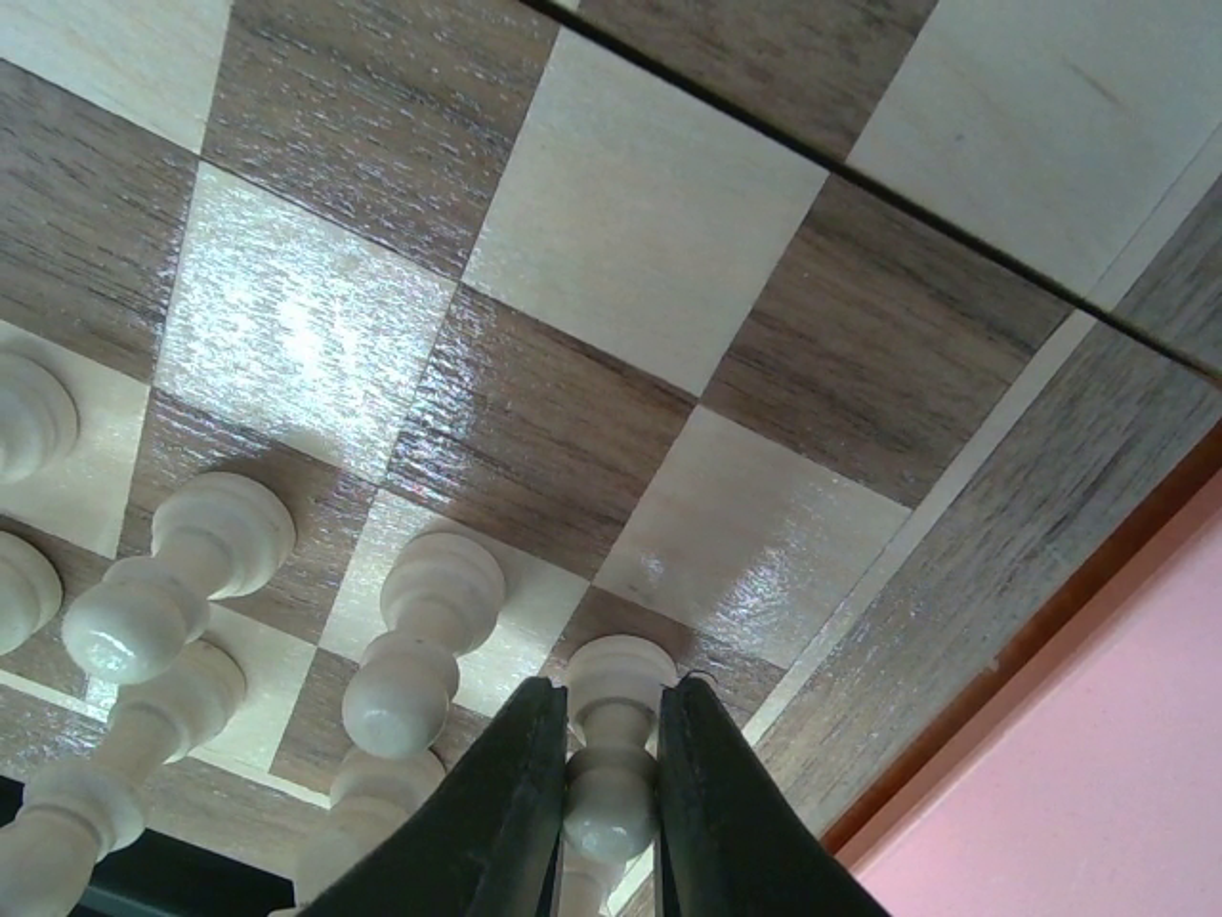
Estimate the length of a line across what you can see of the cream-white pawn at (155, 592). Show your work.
Actual size: about 2.8 cm
Edge pixels: (76, 660), (271, 494)
Size in pixels = sqrt((271 - 76)^2 + (660 - 494)^2) = 256 px
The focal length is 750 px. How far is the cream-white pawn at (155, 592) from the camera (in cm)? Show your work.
Distance from the camera = focal length * actual size / size in pixels = 750 * 2.8 / 256 = 8.2 cm
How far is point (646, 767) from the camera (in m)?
0.089
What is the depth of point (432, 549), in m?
0.096
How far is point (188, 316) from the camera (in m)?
0.088
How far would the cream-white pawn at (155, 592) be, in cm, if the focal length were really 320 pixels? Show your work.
Distance from the camera = focal length * actual size / size in pixels = 320 * 2.8 / 256 = 3.5 cm
